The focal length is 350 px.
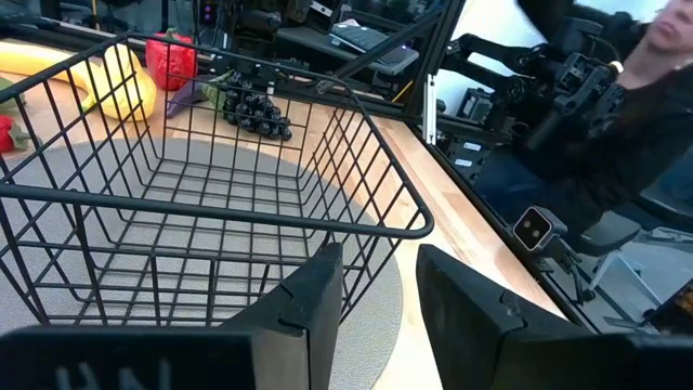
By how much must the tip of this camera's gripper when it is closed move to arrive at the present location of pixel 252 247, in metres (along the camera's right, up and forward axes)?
(-0.096, -0.025, 0.200)

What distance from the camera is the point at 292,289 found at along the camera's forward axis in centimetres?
7.2

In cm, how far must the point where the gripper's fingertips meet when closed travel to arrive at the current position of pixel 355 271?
21.4

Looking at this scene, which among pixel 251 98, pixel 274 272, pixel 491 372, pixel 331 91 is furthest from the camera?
pixel 331 91

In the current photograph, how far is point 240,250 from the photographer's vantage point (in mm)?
305

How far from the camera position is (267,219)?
0.150 metres

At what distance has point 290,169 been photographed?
450mm

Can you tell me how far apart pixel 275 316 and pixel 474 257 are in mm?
374

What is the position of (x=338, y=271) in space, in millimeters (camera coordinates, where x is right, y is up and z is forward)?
(-3, -18, 86)

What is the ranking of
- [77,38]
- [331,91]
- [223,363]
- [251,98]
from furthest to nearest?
[331,91] > [77,38] > [251,98] > [223,363]

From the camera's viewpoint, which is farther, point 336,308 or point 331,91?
point 331,91

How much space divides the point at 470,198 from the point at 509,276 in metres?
0.176

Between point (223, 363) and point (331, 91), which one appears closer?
point (223, 363)

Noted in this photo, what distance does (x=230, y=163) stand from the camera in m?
0.423

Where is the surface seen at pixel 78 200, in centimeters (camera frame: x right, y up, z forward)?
(-9.9, -0.1, 12.6)

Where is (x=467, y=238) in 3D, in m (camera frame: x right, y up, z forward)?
(0.146, -0.051, 0.435)

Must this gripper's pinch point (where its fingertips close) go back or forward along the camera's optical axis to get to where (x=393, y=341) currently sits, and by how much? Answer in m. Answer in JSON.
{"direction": "forward", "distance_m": 0.158}

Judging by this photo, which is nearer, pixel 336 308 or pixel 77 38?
pixel 336 308

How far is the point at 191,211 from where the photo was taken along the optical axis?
0.138 meters

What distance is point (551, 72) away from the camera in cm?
75.7

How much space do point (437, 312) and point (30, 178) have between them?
1.221ft

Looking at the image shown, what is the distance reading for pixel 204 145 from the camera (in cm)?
43.9

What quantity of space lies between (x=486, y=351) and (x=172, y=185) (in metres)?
0.356

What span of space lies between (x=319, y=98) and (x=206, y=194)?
1.472ft

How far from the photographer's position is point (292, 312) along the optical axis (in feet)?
0.206

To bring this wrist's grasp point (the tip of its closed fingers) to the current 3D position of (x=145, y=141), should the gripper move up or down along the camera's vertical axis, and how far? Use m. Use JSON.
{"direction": "up", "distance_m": 0.086}

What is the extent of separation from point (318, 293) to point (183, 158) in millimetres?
386
